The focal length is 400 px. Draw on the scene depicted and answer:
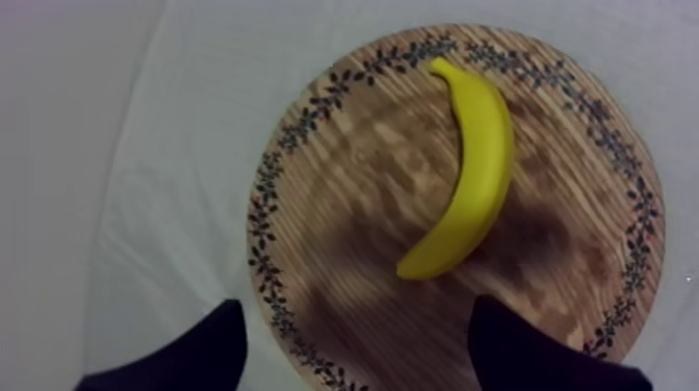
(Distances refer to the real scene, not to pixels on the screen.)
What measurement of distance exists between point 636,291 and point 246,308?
1.153 ft

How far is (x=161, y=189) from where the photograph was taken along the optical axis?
426 mm

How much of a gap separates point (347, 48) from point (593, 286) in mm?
283

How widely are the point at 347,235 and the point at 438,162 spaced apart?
9.6cm

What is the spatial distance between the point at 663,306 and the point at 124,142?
0.554 metres

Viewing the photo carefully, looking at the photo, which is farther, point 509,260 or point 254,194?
point 254,194

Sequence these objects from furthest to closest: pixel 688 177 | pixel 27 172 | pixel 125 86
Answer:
pixel 125 86, pixel 27 172, pixel 688 177

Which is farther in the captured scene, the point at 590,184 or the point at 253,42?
the point at 253,42

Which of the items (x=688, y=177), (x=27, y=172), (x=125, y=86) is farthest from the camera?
(x=125, y=86)

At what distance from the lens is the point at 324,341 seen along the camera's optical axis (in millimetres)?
345

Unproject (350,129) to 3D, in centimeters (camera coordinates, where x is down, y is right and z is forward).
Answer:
(-5.8, 0.1, 33.4)

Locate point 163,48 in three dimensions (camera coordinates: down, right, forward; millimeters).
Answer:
(-172, -211, 400)

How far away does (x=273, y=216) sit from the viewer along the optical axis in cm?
36.0

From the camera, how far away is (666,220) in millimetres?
234

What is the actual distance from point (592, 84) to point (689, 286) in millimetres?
178

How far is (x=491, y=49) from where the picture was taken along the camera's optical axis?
11.24 inches

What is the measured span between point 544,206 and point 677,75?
0.158 m

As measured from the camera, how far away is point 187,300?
0.414 meters

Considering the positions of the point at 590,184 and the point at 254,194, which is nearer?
the point at 590,184

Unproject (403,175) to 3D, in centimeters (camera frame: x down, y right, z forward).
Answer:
(-1.9, 4.3, 31.9)

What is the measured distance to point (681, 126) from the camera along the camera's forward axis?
0.739 ft

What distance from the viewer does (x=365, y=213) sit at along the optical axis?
0.330 metres

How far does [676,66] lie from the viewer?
0.223 m
